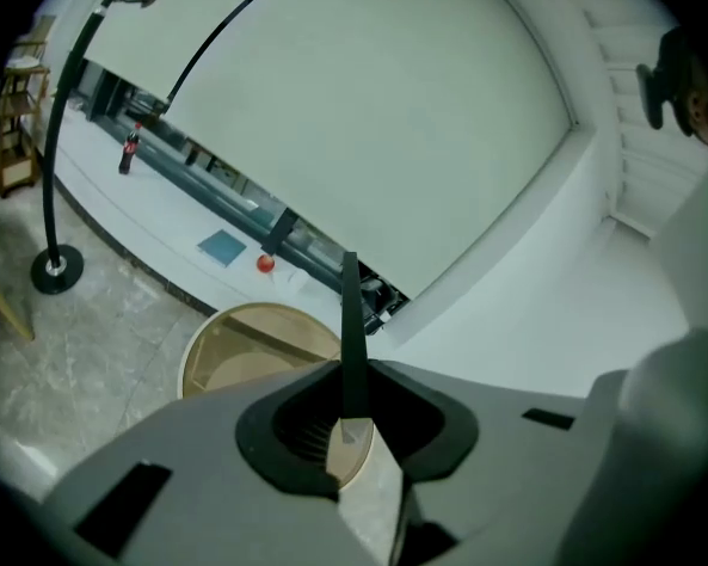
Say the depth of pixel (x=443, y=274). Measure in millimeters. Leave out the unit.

1068

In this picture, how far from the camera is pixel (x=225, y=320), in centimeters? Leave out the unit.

46.3

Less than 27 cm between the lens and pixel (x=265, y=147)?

no

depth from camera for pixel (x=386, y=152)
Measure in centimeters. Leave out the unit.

65.2

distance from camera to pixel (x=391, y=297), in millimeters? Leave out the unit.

993

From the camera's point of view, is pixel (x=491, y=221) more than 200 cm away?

no

